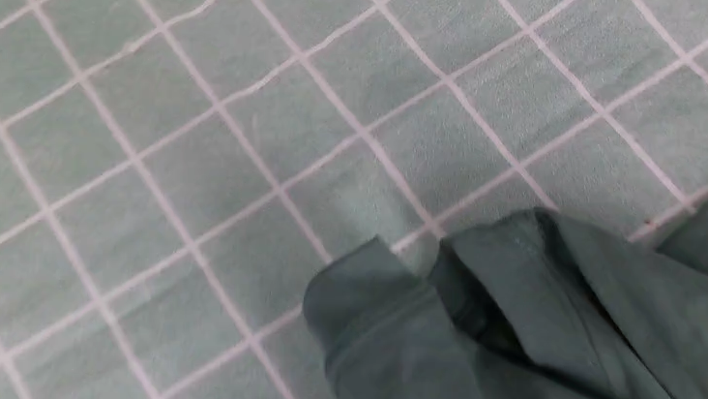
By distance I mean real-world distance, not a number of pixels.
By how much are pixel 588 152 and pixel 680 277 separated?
78mm

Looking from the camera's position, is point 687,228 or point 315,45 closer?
point 687,228

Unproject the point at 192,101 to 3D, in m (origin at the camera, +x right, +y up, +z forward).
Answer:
(-0.065, 0.040, 0.365)

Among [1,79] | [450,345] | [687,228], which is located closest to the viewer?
[450,345]

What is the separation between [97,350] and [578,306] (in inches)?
6.93

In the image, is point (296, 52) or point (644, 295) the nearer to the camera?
point (644, 295)

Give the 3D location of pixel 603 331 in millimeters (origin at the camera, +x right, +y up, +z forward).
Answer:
(78, -41, 268)

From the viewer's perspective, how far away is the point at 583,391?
0.887 ft

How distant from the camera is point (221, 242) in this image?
0.34 m

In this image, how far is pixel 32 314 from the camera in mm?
338

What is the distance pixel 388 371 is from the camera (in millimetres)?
241

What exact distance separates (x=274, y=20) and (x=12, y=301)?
0.502 ft

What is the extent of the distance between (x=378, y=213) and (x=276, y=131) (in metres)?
0.06

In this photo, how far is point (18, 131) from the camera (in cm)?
37.3

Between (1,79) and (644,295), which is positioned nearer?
(644,295)

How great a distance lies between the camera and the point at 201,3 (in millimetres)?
385

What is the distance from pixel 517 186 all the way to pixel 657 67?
7.2 cm

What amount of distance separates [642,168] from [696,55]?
5.3 centimetres

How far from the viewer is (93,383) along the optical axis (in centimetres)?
32.3

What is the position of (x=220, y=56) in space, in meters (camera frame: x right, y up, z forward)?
(-0.055, 0.059, 0.372)

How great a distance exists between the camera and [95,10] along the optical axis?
1.290ft

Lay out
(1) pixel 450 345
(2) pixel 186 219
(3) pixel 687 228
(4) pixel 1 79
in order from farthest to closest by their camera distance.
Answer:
(4) pixel 1 79, (2) pixel 186 219, (3) pixel 687 228, (1) pixel 450 345

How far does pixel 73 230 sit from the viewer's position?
1.148ft
